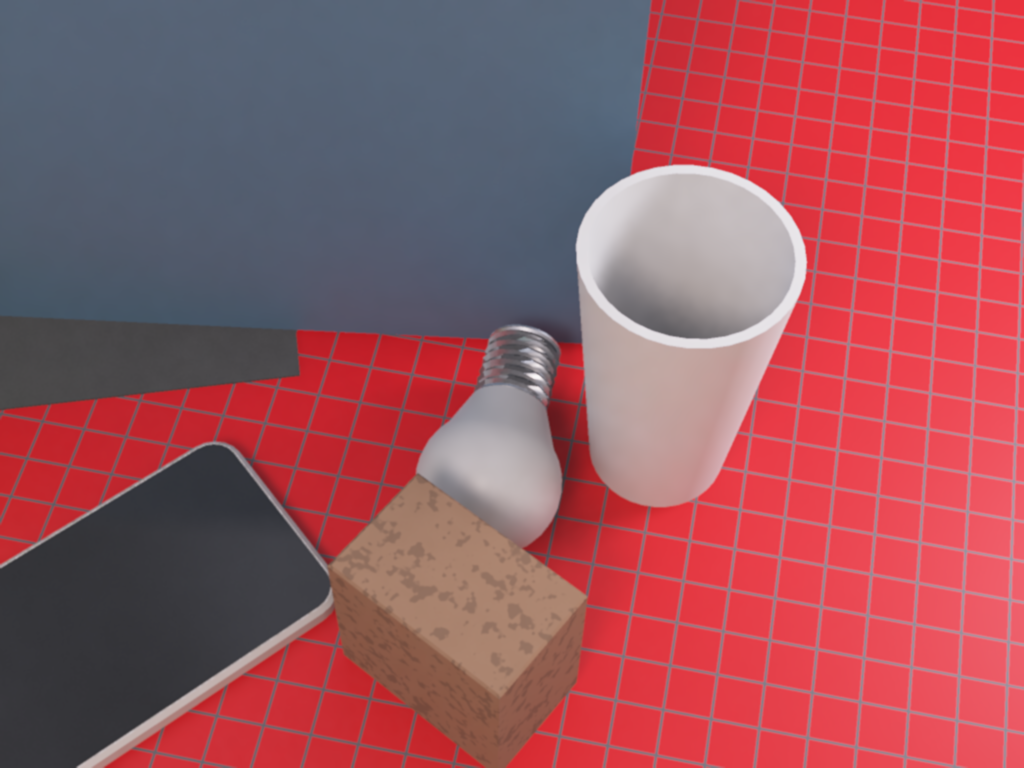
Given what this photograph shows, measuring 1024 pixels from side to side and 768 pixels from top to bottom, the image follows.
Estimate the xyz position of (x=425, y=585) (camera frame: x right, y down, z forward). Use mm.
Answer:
(-24, 57, 450)

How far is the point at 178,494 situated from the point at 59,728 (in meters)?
0.086

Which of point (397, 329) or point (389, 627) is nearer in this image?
point (389, 627)

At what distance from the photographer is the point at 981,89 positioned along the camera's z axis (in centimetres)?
64.5

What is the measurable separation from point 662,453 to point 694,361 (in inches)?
2.41

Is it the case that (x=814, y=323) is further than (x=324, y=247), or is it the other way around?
(x=814, y=323)

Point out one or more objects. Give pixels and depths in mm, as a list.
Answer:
- box (458, 621): 444 mm
- cup (686, 286): 514 mm

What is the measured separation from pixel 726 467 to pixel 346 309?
5.68 inches

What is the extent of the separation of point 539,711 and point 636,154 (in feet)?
0.786

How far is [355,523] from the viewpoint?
53.3cm

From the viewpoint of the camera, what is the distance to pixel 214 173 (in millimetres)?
503

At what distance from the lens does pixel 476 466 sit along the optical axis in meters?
0.493

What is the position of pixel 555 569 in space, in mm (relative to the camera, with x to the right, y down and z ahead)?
(14, 61, 525)

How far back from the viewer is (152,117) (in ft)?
1.583

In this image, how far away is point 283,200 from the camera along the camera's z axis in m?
0.513

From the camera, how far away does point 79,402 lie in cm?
55.8

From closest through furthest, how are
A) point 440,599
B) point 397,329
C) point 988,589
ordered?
1. point 440,599
2. point 988,589
3. point 397,329

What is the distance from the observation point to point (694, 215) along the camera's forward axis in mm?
488
